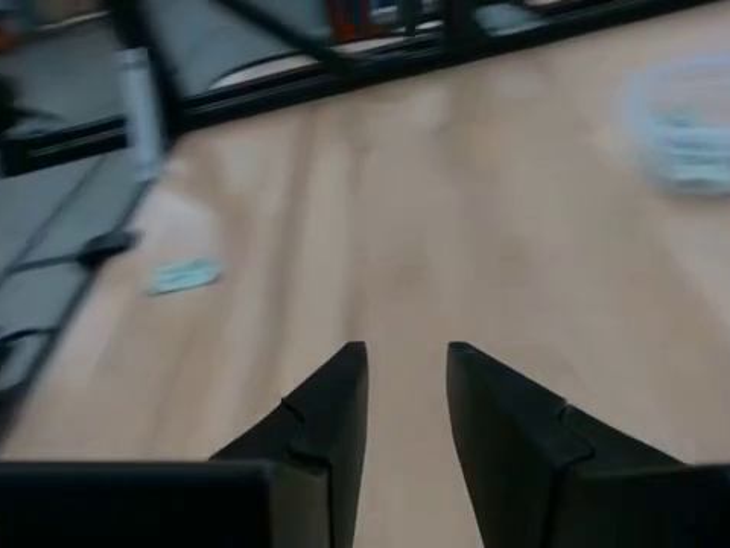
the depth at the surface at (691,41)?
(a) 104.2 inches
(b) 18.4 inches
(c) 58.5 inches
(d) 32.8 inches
b
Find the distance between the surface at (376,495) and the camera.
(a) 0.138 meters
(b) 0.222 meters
b
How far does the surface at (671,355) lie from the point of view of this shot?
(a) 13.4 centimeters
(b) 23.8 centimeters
b
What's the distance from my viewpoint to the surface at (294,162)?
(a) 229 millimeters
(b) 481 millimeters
b
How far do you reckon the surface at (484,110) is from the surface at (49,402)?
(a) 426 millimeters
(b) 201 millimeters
a
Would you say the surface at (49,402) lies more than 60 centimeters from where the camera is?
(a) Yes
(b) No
b
